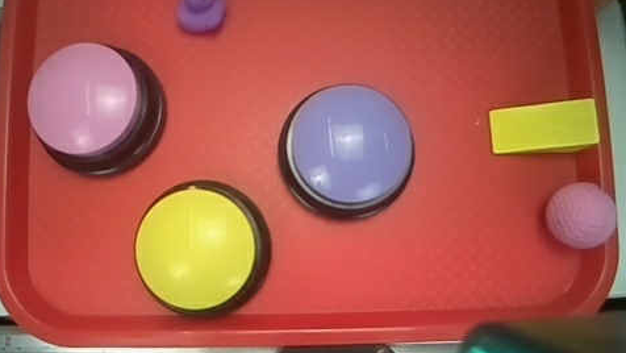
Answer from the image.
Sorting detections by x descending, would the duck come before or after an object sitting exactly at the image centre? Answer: after
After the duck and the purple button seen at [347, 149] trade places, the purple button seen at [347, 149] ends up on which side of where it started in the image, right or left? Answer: left
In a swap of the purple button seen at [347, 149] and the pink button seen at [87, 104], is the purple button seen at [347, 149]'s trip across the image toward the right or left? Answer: left
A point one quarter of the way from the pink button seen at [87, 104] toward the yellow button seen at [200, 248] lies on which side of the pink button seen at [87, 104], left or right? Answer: right
